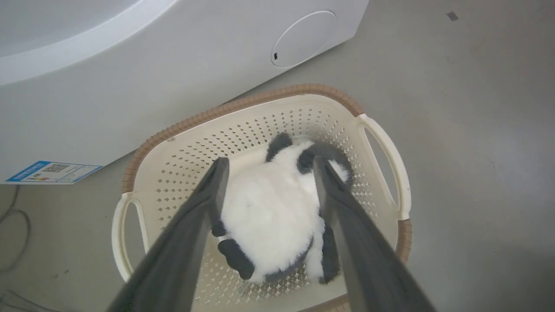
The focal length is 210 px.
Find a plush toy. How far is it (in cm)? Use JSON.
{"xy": [273, 208], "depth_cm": 25.0}
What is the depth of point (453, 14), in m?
0.397
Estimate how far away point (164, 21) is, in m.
0.195
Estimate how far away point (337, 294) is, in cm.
21.2
